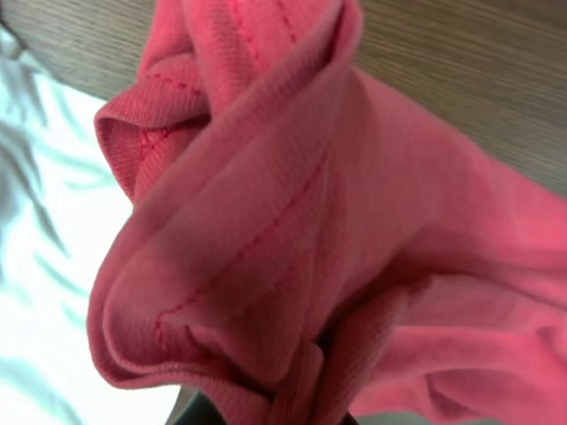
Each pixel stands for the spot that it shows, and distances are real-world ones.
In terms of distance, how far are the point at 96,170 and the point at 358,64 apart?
122mm

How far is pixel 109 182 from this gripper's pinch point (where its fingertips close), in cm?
10.2

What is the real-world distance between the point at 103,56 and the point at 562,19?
20.9 centimetres

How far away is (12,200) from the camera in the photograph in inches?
5.76

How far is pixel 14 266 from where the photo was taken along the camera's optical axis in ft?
0.507

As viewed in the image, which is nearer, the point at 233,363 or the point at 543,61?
the point at 233,363

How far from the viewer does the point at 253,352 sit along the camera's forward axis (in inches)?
3.14

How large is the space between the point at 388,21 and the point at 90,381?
211 millimetres

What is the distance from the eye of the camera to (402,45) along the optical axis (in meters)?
0.173

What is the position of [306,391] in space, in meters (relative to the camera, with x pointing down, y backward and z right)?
(0.030, -0.064, 0.004)

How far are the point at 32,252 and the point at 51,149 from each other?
0.044m

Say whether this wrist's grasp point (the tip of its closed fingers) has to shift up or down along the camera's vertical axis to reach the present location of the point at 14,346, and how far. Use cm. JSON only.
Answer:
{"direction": "down", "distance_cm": 2.4}

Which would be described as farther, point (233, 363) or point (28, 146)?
point (28, 146)

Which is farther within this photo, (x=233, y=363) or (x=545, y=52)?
(x=545, y=52)

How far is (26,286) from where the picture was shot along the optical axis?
0.158 metres

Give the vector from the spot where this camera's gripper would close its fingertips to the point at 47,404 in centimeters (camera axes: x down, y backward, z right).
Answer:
(5.3, -7.3, -10.3)

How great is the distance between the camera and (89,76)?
153 millimetres

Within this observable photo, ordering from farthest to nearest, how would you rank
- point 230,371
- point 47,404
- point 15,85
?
point 47,404, point 15,85, point 230,371

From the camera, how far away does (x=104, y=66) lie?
154 millimetres

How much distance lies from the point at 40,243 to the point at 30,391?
0.225ft

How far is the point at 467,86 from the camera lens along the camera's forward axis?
18.2 cm

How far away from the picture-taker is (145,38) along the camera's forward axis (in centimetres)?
15.4

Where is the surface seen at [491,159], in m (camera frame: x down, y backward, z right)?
(-0.026, -0.190, 0.102)

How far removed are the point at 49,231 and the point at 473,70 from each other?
0.663 ft

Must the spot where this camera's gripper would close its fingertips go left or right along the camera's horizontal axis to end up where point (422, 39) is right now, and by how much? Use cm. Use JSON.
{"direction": "right", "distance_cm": 6.7}

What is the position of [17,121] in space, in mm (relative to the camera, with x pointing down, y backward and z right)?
(-35, -142, -102)

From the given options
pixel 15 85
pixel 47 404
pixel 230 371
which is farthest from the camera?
pixel 47 404
